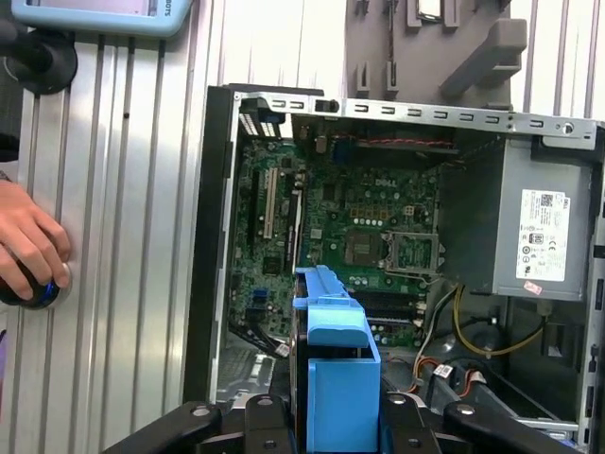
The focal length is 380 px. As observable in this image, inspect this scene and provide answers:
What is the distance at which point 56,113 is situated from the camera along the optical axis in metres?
0.488

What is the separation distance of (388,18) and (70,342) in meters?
0.590

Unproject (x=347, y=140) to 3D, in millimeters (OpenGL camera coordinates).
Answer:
(54, 103, -426)

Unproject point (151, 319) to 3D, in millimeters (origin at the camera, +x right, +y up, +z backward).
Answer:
(-194, -115, -488)

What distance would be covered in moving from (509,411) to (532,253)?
0.151 meters

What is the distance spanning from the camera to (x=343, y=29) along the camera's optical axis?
485 millimetres

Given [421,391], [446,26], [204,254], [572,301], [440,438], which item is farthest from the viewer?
[446,26]

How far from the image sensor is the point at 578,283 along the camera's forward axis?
323 mm

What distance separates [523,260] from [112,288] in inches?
18.65

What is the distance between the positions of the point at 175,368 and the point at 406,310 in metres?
0.306

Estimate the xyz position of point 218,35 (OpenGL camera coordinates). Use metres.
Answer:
(-0.106, 0.256, -0.487)

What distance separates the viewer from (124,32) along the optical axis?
46.2cm

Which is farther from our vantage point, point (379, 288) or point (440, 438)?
point (379, 288)

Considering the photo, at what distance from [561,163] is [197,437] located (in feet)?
1.176

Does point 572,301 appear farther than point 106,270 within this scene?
No

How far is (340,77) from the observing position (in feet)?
1.591

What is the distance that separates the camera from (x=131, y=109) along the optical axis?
0.488m

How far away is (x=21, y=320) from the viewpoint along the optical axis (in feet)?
1.615

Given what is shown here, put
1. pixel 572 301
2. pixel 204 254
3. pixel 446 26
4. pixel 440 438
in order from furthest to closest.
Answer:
pixel 446 26, pixel 572 301, pixel 204 254, pixel 440 438

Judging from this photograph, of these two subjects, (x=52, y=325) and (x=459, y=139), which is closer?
(x=459, y=139)

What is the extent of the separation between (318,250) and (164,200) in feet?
0.691

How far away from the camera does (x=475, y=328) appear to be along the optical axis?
1.557 ft

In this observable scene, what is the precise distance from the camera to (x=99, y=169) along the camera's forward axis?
488 mm
